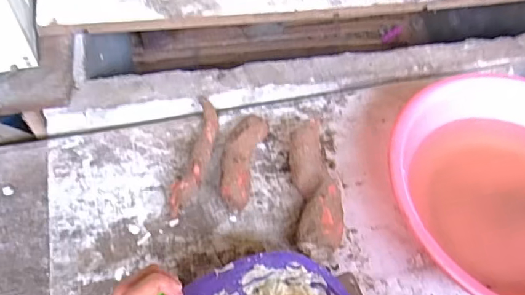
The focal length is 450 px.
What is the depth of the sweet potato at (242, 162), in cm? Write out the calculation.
Endpoints: (255, 115), (228, 208)
Actual span ≈ 15.4 cm
Span in the image = √((255 - 228)² + (208 - 115)²) = 97 px
Depth = focal length · actual span / span in the image = 450 · 15.4 / 97 = 71.4 cm
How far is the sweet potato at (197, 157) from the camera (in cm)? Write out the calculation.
Endpoints: (212, 103), (173, 217)
Actual span ≈ 19.3 cm
Span in the image = √((212 - 173)² + (217 - 103)²) = 120 px
Depth = focal length · actual span / span in the image = 450 · 19.3 / 120 = 72.4 cm
